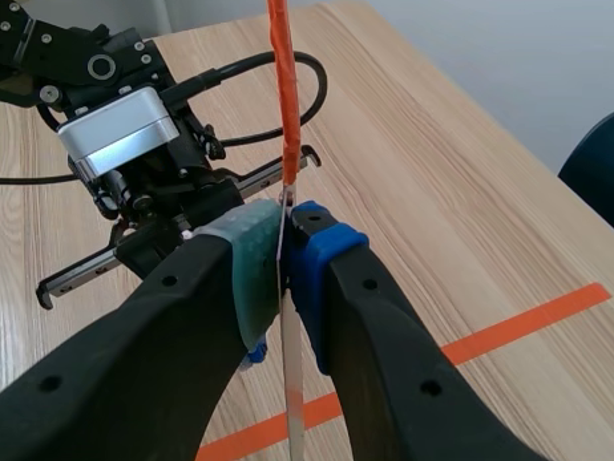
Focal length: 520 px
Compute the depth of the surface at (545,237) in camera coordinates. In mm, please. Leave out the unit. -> 511
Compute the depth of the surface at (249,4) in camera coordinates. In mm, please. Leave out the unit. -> 1195
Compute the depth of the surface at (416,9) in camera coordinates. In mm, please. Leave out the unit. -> 1021
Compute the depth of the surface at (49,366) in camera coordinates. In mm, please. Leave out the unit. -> 69
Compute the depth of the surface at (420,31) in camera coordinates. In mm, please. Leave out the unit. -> 1051
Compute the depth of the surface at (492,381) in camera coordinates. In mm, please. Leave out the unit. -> 416
